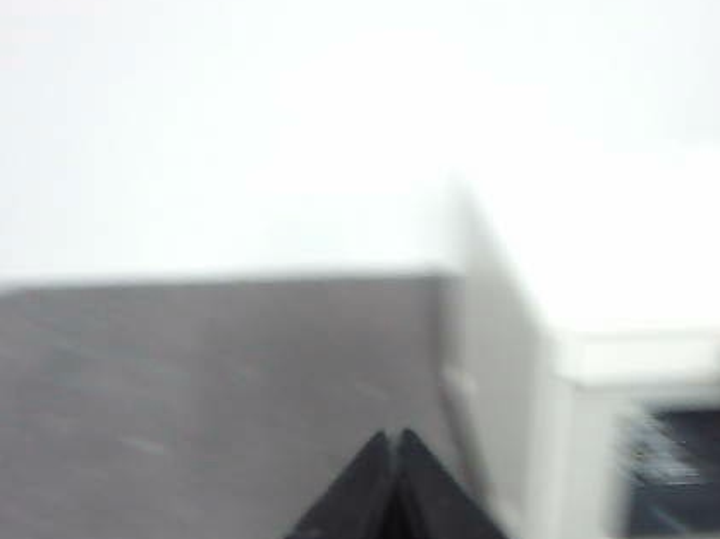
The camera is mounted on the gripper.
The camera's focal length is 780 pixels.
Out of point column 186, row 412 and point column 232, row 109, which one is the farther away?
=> point column 232, row 109
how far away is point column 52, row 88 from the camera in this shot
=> 70.1 cm
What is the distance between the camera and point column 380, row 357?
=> 67.4 cm
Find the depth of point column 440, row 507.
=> 9.2 cm
